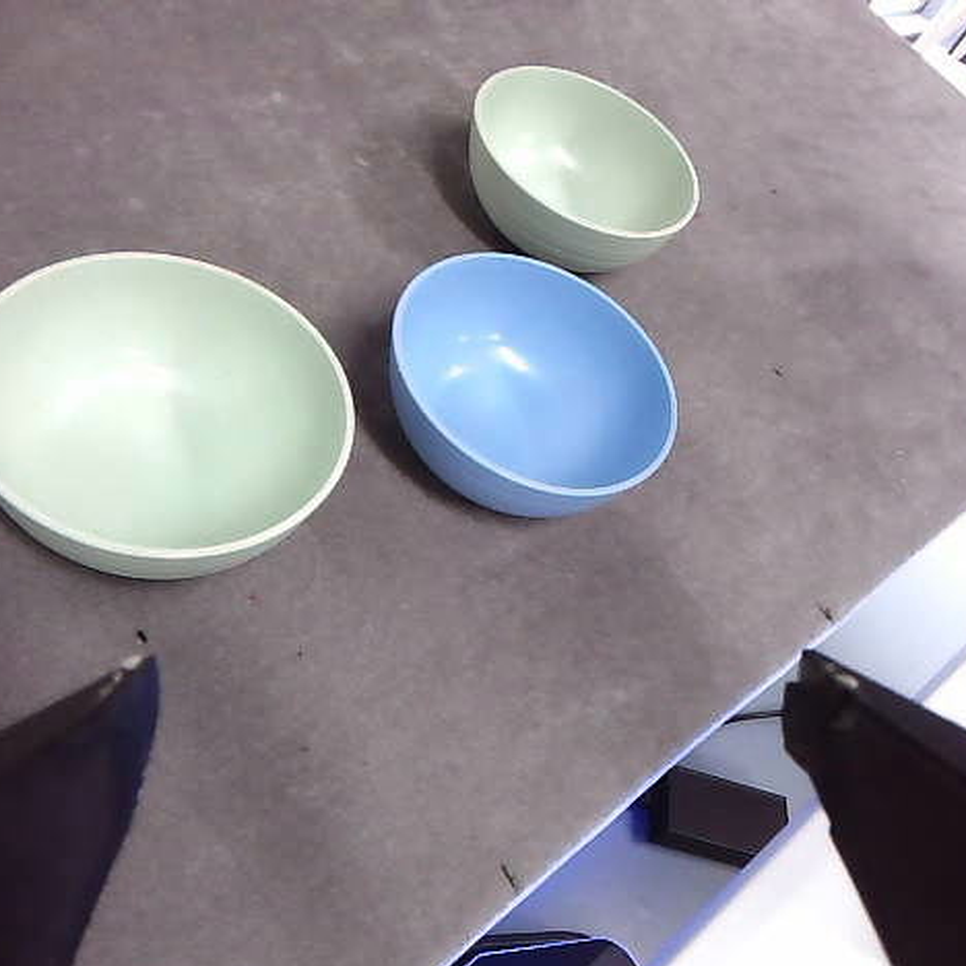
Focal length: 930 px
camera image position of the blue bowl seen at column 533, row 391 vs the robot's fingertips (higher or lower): Higher.
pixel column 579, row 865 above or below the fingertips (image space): Below.
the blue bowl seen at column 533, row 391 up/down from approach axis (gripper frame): Down 4.6 cm.
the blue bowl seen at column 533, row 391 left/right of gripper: Right.
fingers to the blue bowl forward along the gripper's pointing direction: 35.4 cm.
